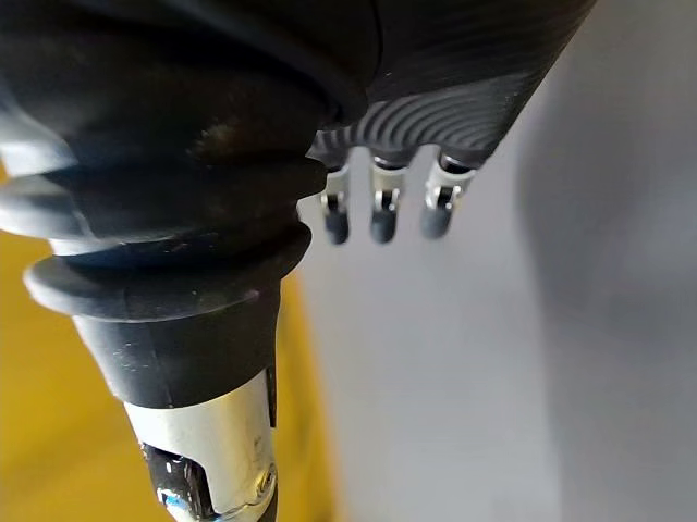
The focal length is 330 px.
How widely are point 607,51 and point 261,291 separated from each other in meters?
0.234

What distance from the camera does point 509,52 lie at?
62 mm

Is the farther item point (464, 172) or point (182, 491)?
point (464, 172)

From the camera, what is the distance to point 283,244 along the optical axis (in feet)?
0.239

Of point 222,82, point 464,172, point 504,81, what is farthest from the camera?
point 464,172

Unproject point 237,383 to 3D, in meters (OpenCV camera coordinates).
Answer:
(-0.026, 0.027, 0.084)

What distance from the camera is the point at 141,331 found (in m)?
0.069

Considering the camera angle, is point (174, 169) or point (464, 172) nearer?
point (174, 169)

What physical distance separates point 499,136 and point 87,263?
0.102 metres

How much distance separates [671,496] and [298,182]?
29.7 cm

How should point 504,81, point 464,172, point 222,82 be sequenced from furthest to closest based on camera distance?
point 464,172 > point 504,81 > point 222,82

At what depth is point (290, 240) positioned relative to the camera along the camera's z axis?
0.074 metres

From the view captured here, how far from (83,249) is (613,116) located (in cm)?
25.2

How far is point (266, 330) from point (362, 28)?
64 mm

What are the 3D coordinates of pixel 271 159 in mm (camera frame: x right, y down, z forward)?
(-13, -21, 61)

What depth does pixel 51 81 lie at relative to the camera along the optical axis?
0.139 feet

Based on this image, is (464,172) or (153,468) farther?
(464,172)

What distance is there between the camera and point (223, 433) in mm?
86

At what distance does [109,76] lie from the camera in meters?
0.043

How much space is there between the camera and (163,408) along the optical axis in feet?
0.259

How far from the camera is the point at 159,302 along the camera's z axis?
0.206ft

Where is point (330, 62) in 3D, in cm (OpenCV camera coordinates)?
(-0.2, -3.3, 5.2)

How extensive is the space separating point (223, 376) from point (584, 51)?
253 millimetres
